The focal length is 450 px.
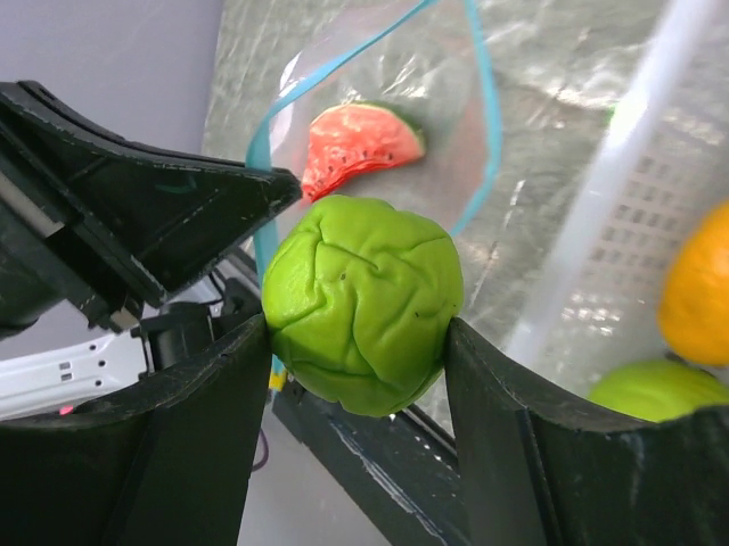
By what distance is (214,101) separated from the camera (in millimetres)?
630

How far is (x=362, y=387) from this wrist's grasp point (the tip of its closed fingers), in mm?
26

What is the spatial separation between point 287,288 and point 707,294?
0.579 ft

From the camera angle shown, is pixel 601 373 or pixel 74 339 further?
pixel 74 339

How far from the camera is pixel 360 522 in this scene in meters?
0.454

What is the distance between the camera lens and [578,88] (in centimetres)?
28.5

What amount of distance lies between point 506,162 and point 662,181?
140 mm

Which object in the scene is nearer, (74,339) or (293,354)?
(293,354)

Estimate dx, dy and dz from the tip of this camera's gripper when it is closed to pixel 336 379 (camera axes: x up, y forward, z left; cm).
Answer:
(-1.3, -2.2, 0.5)

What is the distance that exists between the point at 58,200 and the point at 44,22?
50.9cm

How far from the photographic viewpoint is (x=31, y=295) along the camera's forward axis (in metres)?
0.176

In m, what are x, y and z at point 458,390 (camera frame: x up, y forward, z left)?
(-0.030, 0.113, -0.022)

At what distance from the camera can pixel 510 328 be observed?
0.329m

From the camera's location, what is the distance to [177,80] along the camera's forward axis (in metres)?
0.631

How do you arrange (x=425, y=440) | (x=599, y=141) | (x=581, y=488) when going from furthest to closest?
(x=425, y=440) > (x=599, y=141) > (x=581, y=488)

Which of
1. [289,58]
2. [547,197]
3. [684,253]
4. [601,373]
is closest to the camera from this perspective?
[684,253]

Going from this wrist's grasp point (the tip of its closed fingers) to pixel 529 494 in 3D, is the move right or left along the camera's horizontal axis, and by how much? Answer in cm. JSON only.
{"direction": "right", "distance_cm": 2.7}

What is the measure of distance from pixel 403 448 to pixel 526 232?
0.227 m

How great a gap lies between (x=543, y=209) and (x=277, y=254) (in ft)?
0.741

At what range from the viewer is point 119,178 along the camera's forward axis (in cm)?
17.7

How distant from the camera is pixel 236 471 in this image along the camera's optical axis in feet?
0.341

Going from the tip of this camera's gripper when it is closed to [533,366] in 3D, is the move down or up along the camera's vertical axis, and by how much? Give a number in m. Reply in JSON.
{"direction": "down", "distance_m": 0.028}

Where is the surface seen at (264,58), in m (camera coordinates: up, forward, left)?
(0.255, 0.534, 0.130)

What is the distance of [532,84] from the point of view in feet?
1.005

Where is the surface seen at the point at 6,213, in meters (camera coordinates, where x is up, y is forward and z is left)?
(0.020, 0.154, 0.128)

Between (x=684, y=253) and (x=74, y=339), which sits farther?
(x=74, y=339)

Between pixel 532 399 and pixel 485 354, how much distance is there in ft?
0.088
